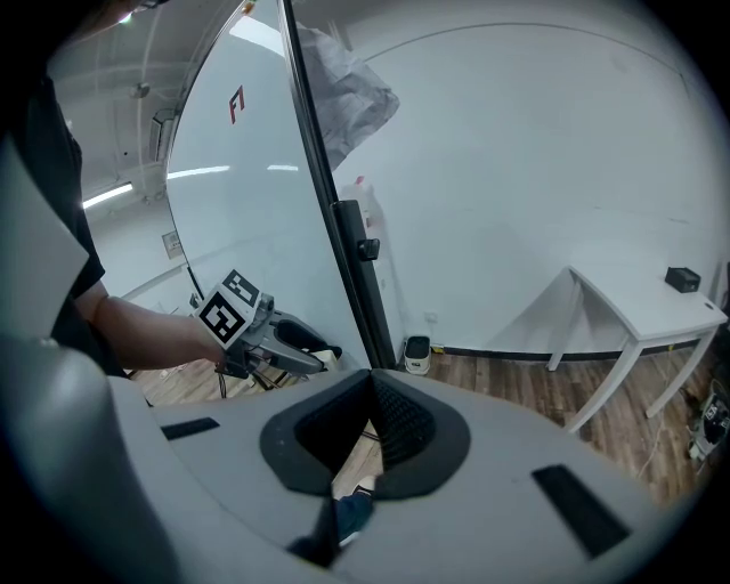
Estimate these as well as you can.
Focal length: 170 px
Q: Is the surface at <368, 134> or the surface at <462, 326> the nearer one?
A) the surface at <368, 134>
B) the surface at <462, 326>
A: A
Q: What's the straight distance from the surface at <316, 236> over to the surface at <416, 252>?
A) 167 cm
B) 53 cm
C) 94 cm
A: C
Q: Distance of the surface at <493, 308> from the lens?
A) 98 cm
B) 188 cm
C) 696 cm
D) 362 cm
A: A
Q: Could you check if the surface at <316, 236> is closer to the camera than 9.2 cm?
A) No
B) Yes
A: A
Q: How much distance lies between the surface at <493, 308> and the surface at <507, 173>, point to point?
A) 38 cm
B) 55 cm
C) 26 cm
D) 80 cm
A: D
